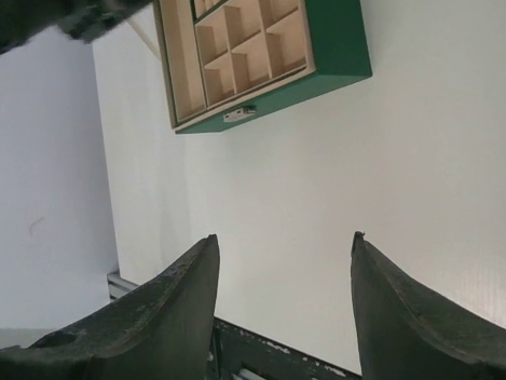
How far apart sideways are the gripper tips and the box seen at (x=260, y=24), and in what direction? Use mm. left 20
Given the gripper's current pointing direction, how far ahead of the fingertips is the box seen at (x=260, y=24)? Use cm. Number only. 25.6
